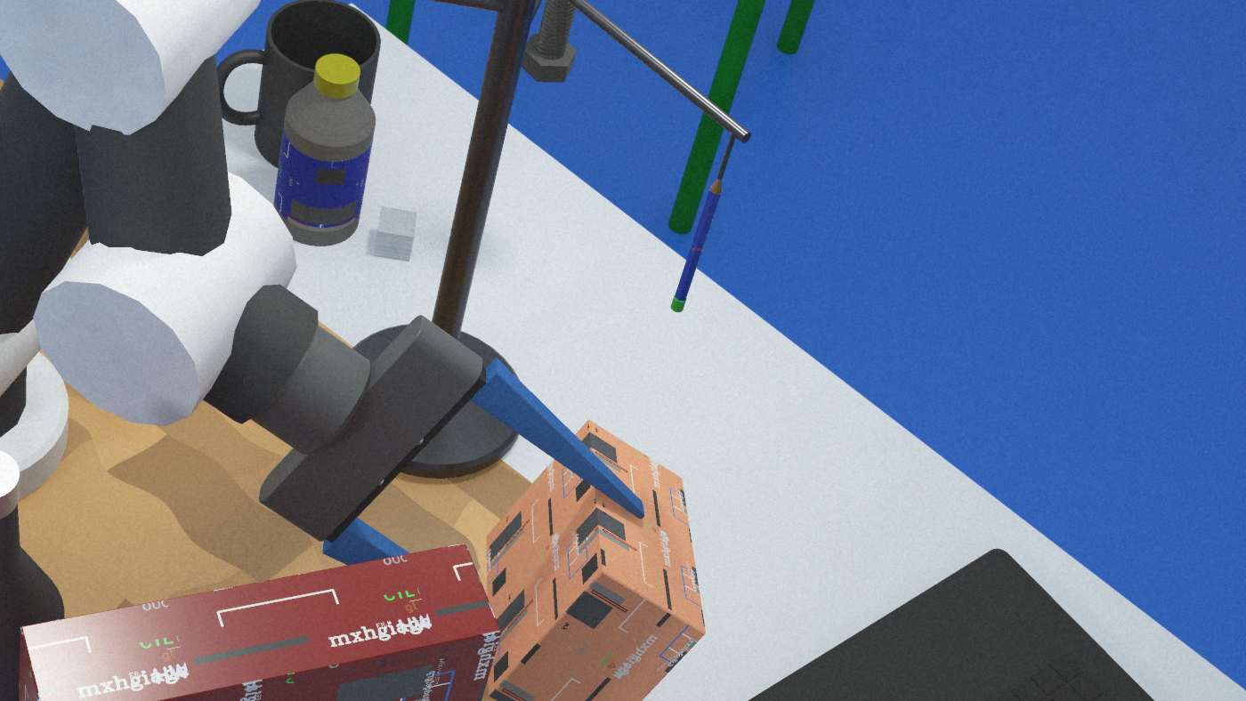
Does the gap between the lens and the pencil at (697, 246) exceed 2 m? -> no
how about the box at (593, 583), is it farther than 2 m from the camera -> no
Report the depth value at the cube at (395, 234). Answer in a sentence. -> I'd say 1.58 m.
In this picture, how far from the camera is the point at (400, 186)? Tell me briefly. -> Close to 1.65 m.
